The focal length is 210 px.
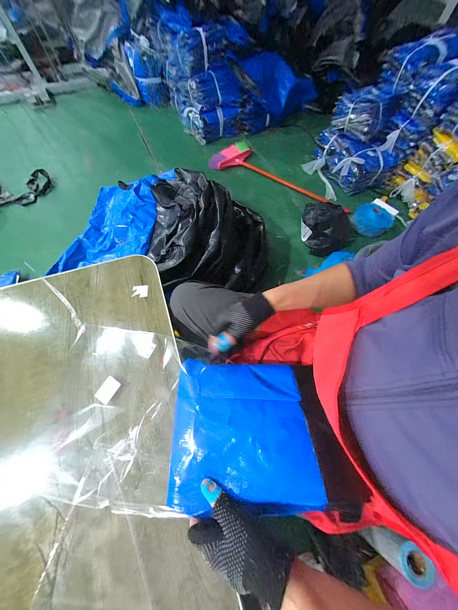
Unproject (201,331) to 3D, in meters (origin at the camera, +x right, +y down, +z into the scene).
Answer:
(-0.057, 0.055, 0.433)

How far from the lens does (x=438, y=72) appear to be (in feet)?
3.52

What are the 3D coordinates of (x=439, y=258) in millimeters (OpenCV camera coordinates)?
(176, -39, 175)

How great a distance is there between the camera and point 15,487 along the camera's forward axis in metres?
0.32

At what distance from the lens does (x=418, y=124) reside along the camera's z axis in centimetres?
117.6

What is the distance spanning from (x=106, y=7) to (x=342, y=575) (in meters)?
2.85

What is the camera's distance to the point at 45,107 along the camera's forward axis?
160.4cm

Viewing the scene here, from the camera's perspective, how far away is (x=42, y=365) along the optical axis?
393mm

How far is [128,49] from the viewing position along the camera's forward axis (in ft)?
4.52

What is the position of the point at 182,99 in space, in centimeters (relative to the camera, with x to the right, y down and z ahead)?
(-29.7, -130.5, 133.4)

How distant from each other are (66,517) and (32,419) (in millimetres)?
159

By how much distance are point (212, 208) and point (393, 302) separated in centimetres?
72.1

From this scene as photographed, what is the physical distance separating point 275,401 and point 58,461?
35.0cm

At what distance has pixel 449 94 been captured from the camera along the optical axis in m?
1.03

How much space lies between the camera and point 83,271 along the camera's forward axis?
19.15 inches

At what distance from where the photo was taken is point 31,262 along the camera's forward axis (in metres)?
1.20

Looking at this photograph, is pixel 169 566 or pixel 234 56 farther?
pixel 234 56

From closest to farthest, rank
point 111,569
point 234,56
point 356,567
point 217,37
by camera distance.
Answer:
point 111,569
point 356,567
point 217,37
point 234,56

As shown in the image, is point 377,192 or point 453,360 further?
point 377,192

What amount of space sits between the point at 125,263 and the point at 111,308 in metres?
0.12

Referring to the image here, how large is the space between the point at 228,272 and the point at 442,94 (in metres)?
1.46

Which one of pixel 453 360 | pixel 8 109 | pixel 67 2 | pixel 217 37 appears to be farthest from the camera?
pixel 8 109

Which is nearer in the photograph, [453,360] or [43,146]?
[453,360]
